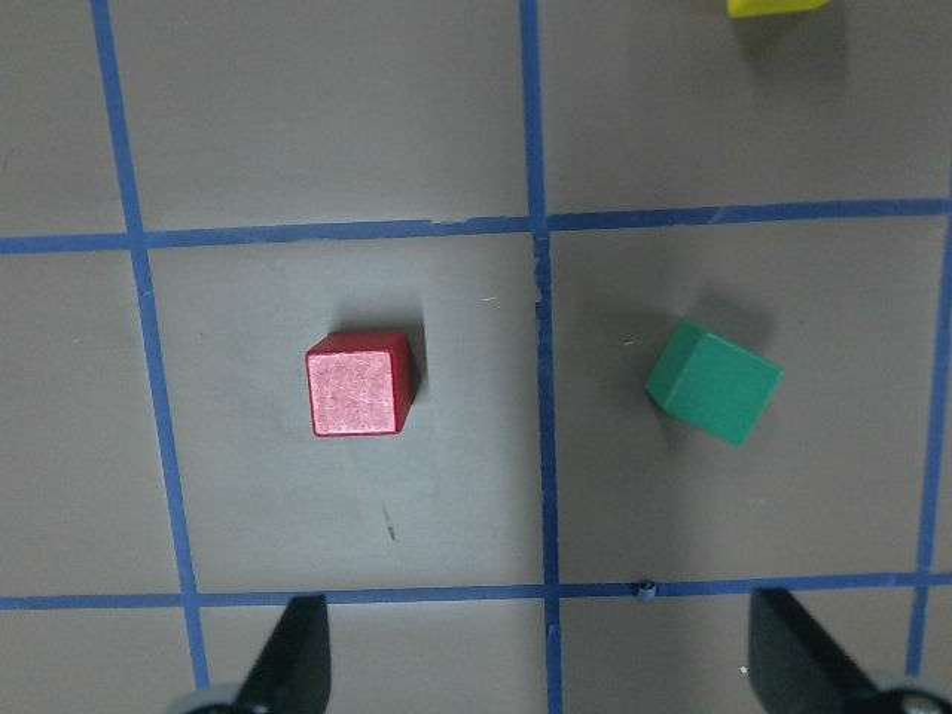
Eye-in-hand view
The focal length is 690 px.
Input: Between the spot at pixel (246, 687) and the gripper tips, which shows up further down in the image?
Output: In the image, the spot at pixel (246, 687) appears further down.
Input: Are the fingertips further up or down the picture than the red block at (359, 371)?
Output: In the picture, the fingertips appear further down.
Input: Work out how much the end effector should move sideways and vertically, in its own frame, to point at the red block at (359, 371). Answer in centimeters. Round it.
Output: The gripper should go 8 centimeters to the left and 3 centimeters up.
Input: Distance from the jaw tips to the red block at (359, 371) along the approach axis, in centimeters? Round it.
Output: Approx. 22 centimeters.
